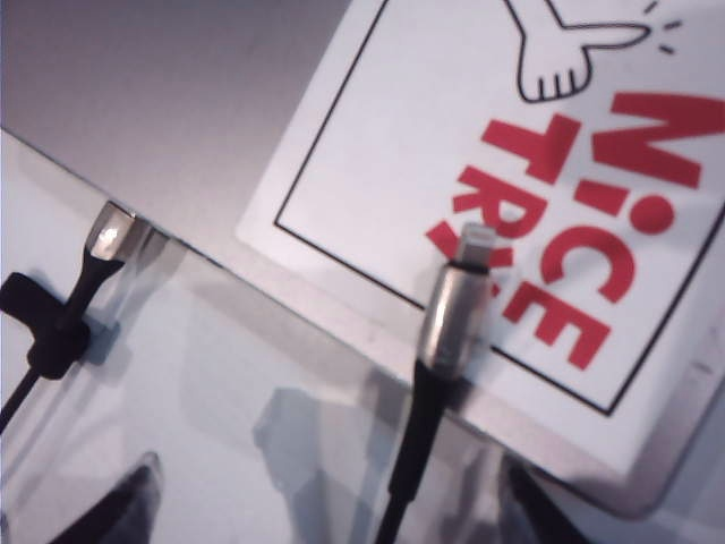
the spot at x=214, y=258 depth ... 4.7 inches.
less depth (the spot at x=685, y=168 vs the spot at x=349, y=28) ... The spot at x=685, y=168.
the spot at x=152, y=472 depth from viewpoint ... 5.6 inches.
